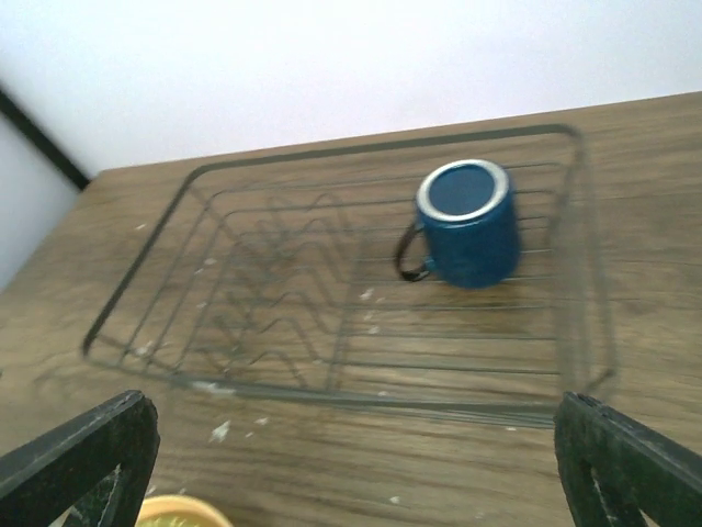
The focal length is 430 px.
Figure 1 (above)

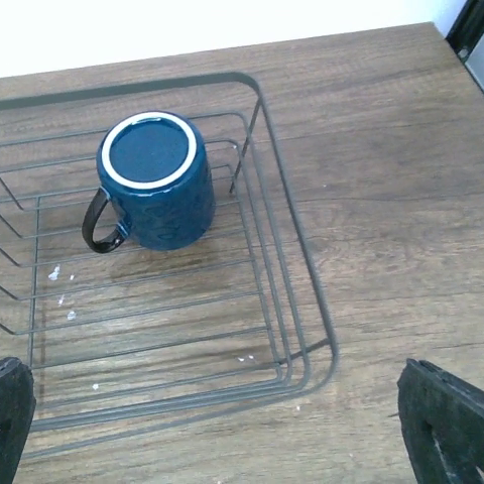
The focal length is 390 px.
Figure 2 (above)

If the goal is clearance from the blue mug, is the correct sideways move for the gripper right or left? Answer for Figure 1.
left
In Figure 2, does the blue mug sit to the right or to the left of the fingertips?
left
